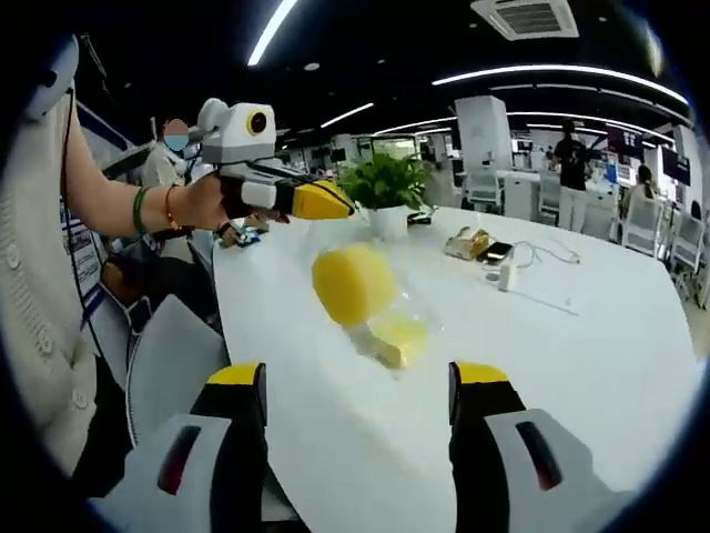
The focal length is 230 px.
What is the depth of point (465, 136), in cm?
433.1
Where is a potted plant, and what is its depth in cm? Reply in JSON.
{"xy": [385, 183], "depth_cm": 73.2}
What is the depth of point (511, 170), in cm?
405.7
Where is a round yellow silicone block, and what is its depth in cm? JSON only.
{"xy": [353, 280], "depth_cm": 20.7}
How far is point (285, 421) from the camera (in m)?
0.275
